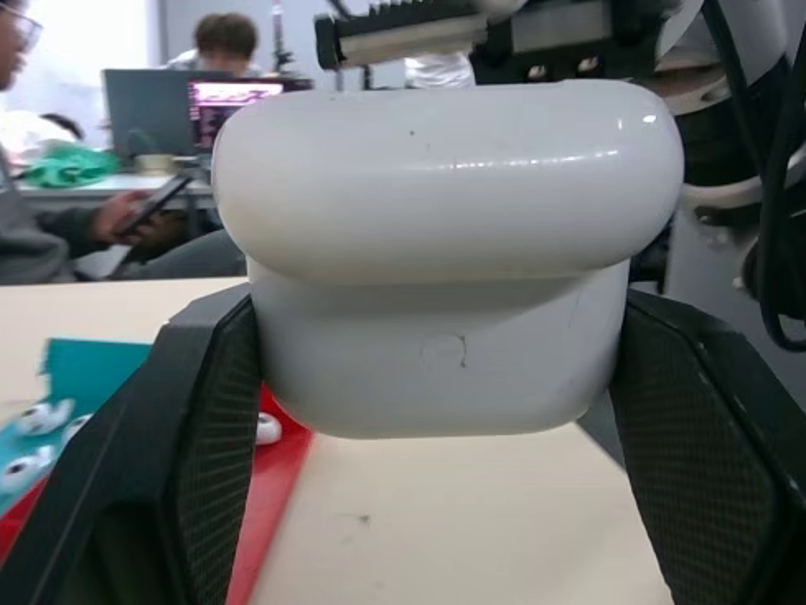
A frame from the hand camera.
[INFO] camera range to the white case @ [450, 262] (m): 0.08
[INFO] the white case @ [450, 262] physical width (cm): 5
